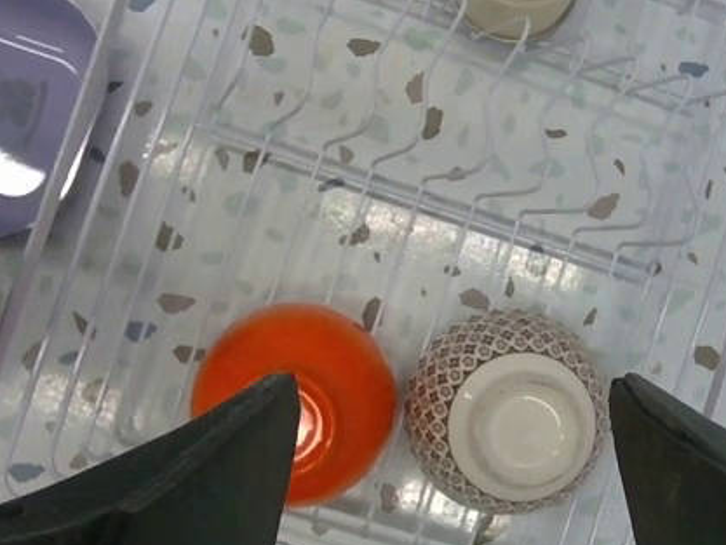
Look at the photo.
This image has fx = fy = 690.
Prompt: How far from the camera would you say the orange bowl at <342, 370> is?
A) 17 cm
B) 9 cm
C) 34 cm
Response: C

Prompt: Which way must you shift to be aligned with the patterned bowl at <507, 420>: left or right?
A) right
B) left
Response: A

Prompt: With respect to the gripper, is the orange bowl at <342, 370> located on the left or on the right?
A) left
B) right
Response: A

Prompt: Along the gripper's pointing direction, how far is the fingertip plane from the patterned bowl at <507, 420>?
A) 22 cm
B) 35 cm
C) 14 cm
D) 9 cm
Response: D

